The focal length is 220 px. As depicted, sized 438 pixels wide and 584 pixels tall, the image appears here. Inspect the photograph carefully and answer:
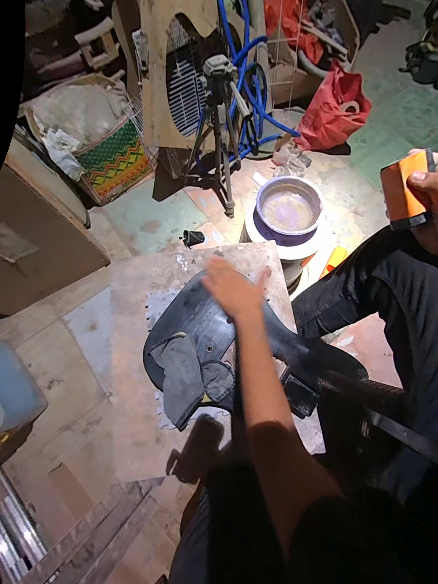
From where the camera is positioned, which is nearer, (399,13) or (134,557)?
(134,557)

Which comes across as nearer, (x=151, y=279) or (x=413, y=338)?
(x=413, y=338)

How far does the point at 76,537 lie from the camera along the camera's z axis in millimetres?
679

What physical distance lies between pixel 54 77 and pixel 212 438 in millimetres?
1461

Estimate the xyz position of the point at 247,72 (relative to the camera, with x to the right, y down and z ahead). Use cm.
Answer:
(12.6, -97.6, 99.6)

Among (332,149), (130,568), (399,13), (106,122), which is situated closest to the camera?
(130,568)

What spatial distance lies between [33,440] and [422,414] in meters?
1.185

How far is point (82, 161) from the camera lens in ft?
2.901

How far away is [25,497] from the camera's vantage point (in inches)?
30.25

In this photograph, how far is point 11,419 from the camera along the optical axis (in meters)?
0.717

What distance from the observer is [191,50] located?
2.716 feet

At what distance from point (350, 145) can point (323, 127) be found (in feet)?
0.820

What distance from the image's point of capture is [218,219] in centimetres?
111.4

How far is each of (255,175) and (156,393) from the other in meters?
1.126

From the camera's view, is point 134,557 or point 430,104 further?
point 430,104

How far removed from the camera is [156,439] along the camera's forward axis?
0.482 meters

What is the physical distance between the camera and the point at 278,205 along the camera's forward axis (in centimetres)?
72.7

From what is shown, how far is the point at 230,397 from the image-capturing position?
0.454 metres

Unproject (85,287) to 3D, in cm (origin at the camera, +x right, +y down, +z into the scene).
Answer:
(-59.5, -2.1, 100.3)

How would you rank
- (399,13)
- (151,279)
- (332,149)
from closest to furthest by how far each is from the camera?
(151,279)
(332,149)
(399,13)

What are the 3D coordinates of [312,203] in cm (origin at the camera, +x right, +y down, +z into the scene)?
(29.8, -28.0, 71.1)

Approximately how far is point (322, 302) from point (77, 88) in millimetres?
1251

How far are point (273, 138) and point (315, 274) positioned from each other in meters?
0.760
